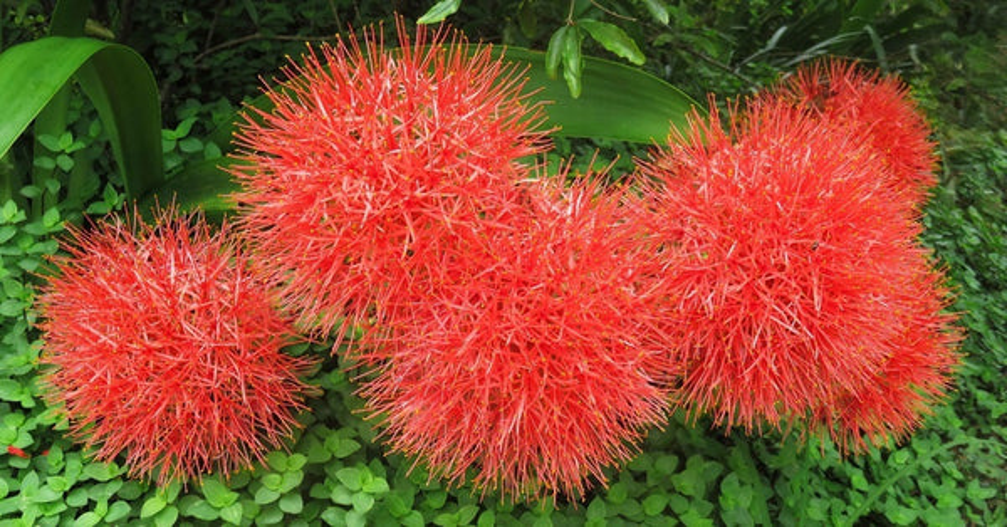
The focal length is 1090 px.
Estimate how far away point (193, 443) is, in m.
0.66
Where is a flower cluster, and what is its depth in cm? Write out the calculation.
Location: (517, 277)
Opposite edges: (41, 304), (927, 250)
Apparent size = sqrt((927 - 41)**2 + (304 - 250)**2) = 888 px
Physical size ~ 51.3 cm
Distance from the camera = focal length * physical size / apparent size = 1090 * 51.3 / 888 = 63.0 cm
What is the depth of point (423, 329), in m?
0.57
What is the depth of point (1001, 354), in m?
1.01
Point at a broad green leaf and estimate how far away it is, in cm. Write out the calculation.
Location: (564, 113)
Opposite edges: (141, 203), (675, 88)
Apparent size = sqrt((675 - 141)**2 + (203 - 88)**2) = 546 px
Physical size ~ 38.5 cm
Distance from the camera = focal length * physical size / apparent size = 1090 * 38.5 / 546 = 76.9 cm
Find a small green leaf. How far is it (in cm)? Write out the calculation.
Location: (573, 61)
Opposite edges: (573, 26), (574, 98)
Apparent size = sqrt((574 - 573)**2 + (98 - 26)**2) = 72 px
Physical size ~ 4.4 cm
Distance from the camera = focal length * physical size / apparent size = 1090 * 4.4 / 72 = 66.6 cm
